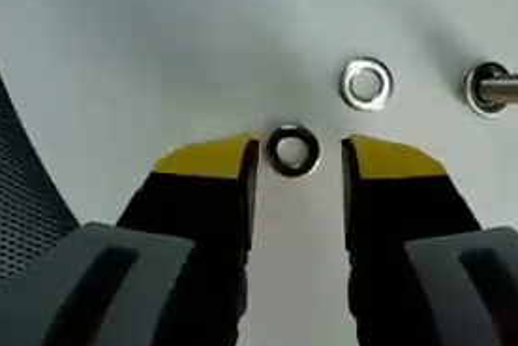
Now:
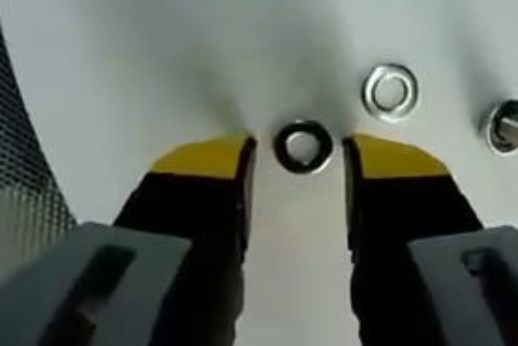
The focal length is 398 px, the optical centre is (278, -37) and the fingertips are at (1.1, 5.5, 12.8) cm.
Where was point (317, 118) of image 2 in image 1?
[302, 121]
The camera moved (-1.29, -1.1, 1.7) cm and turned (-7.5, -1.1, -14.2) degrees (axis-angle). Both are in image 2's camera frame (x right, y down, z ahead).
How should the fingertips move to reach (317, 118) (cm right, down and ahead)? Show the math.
In image 1: (302, 121)
Lens distortion: small
Without the rotation = (302, 121) rotated by (7.5, 1.1, 14.2) degrees = (277, 66)
Disparity in y = 66 - 118 = -52 px
Pixels from centre = 66 - (-37) = 103 px
Depth = (focal length × move down - pixels from centre × move ahead) / disparity = (398 × (-1.1) - 103 × 1.7) / (-52) = (-437.8 - 175.1) / (-52) = -612.9 / (-52) = 11.8 cm
Right of the camera ≈ 1.2 cm
Down from the camera ≈ 4.9 cm
Offset = (right, down, depth) - fingertips = (1.2, 4.9, 11.8) - (1.1, 5.5, 12.8) = (0.1, -0.6, -1.0) cm
Would the fingertips close on that exact spot? yes
